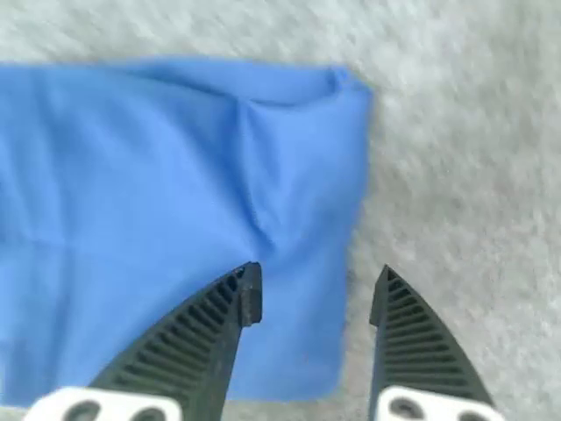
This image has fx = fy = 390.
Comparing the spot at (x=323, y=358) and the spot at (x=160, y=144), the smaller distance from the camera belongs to the spot at (x=160, y=144).
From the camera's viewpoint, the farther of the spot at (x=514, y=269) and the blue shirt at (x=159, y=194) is the spot at (x=514, y=269).
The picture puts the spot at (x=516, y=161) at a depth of 20.1 centimetres.
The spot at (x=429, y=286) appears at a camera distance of 21.7 centimetres.
